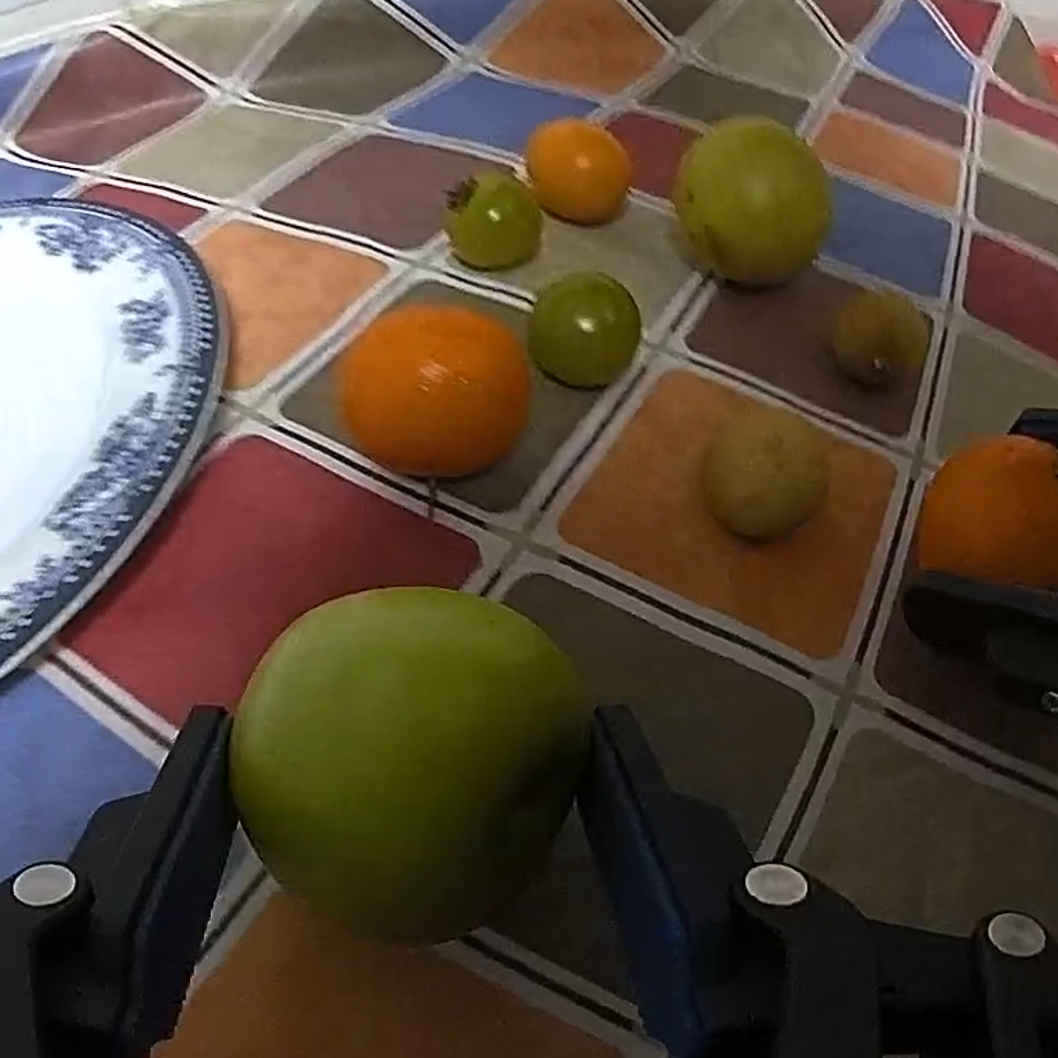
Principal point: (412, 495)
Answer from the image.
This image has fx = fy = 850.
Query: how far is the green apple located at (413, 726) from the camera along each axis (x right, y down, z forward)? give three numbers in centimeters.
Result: (0.1, 2.4, 9.3)
